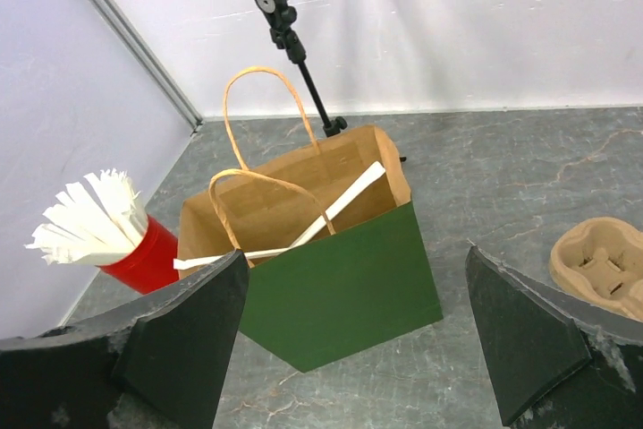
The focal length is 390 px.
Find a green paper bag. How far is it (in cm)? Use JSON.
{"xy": [342, 294], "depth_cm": 39.7}
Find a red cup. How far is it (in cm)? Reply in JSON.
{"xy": [145, 271], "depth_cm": 58.3}
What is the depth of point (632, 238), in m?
0.445
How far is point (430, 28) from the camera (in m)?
0.667
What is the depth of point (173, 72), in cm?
93.5
